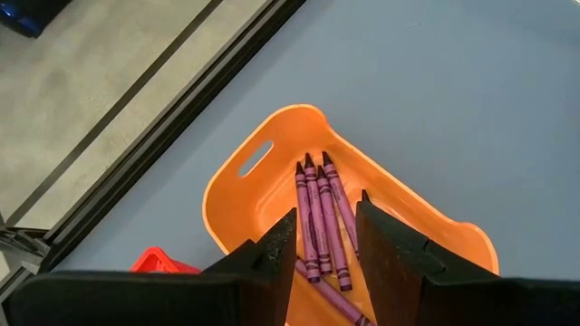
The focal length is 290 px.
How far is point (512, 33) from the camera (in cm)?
22.9
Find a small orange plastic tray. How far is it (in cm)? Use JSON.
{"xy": [250, 199], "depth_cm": 22.6}
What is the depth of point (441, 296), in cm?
5.3
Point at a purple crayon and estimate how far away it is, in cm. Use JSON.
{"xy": [333, 231], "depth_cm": 21.0}
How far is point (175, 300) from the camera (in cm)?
3.6
